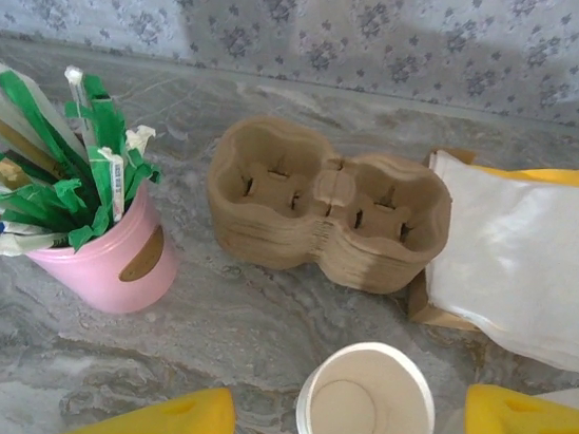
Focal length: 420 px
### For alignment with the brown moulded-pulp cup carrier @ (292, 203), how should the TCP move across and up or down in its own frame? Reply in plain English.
To line the gripper up with the brown moulded-pulp cup carrier @ (292, 203) in its own frame, it should move 51 millimeters to the left and 54 millimeters down.

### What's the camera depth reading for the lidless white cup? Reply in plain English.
The lidless white cup is at a depth of 371 millimeters.

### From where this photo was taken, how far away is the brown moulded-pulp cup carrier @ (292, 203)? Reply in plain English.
The distance between the lens and the brown moulded-pulp cup carrier is 393 millimeters.

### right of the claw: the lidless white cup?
Yes

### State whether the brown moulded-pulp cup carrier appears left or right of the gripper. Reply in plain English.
The brown moulded-pulp cup carrier is positioned to the gripper's left.

